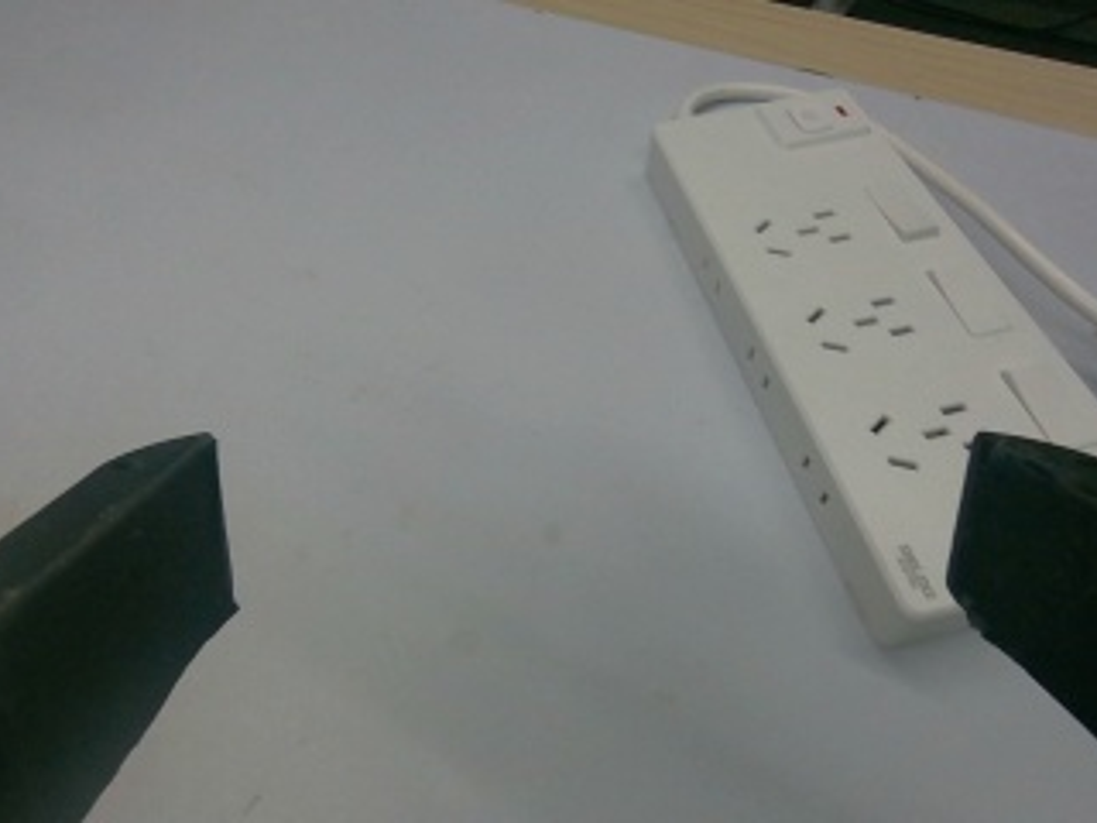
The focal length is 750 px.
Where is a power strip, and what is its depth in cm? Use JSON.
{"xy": [899, 358], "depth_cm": 23.2}
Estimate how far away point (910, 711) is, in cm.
19.9
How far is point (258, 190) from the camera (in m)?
0.34
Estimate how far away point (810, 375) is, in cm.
23.1
